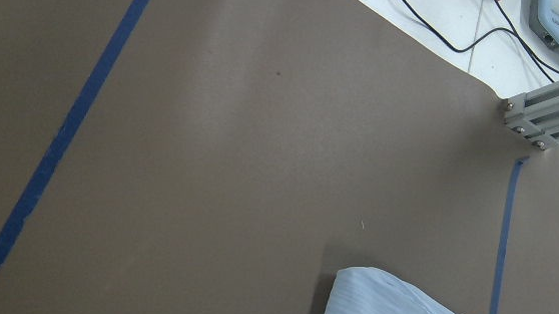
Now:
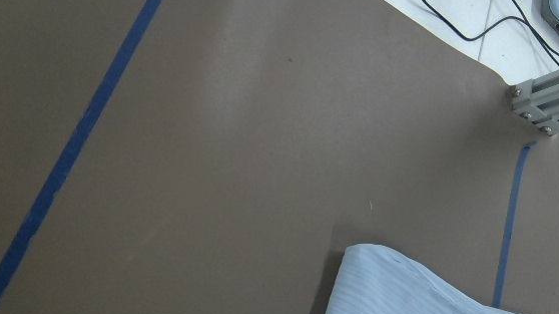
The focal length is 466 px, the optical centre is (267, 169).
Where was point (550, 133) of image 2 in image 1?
[543, 148]
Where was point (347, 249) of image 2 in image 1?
[338, 272]
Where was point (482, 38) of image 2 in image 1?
[471, 50]
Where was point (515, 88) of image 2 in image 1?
[507, 102]
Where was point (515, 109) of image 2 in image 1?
[508, 124]
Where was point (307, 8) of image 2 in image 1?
[295, 20]
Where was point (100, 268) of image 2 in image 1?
[74, 299]
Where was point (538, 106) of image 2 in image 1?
[531, 121]
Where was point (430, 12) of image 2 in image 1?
[419, 23]
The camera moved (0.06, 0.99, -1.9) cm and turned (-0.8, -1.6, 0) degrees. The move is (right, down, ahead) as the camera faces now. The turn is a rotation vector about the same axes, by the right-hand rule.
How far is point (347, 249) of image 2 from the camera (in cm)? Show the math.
In image 1: (338, 272)
Lens distortion: small
Without the rotation = (338, 272) rotated by (0.8, 1.6, 0) degrees = (351, 266)
Parallax in y = 266 - 249 = 17 px
Pixels from centre = 266 - 169 = 97 px
Depth = (focal length · move down - pixels from centre · move ahead) / parallax = (466 · 0.99 - 97 · (-1.9)) / 17 = (461.34 - (-184.3)) / 17 = 645.64 / 17 = 38.0 cm
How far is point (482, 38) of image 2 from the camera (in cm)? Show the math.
In image 1: (471, 50)
Lens distortion: small
Without the rotation = (471, 50) rotated by (0.8, 1.6, 0) degrees = (487, 41)
Parallax in x = 487 - 482 = 5 px, too small to triangulate
Depth ≈ 67.2 cm
